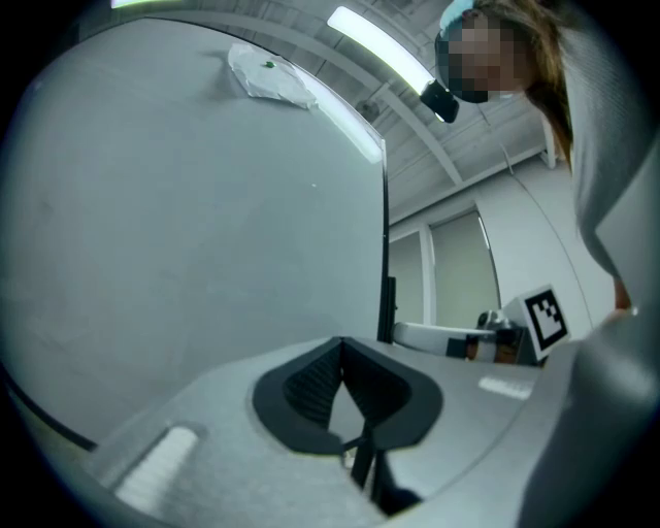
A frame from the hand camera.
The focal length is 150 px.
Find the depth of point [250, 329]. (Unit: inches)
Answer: ~5.3 in.
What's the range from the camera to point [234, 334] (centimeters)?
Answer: ~12.5 cm.
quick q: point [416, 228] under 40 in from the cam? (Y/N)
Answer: N.
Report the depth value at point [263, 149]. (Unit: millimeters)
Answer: ~179 mm.
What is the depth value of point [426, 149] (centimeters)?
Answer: ~131.7 cm.
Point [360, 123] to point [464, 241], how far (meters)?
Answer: ~1.874 m.
